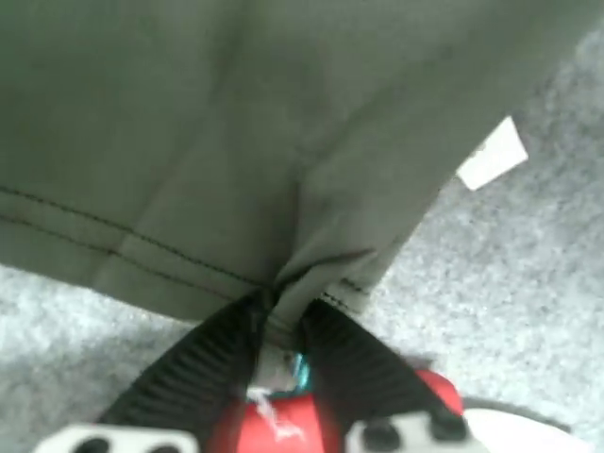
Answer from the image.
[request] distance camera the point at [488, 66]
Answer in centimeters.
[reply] 9.9 cm
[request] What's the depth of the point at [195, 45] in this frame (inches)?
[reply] 3.6 in
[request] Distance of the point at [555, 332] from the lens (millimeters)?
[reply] 155 mm
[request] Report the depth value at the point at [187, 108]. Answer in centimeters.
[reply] 9.7 cm
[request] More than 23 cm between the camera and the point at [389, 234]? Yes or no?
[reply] no
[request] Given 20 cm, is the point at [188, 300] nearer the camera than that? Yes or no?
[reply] yes
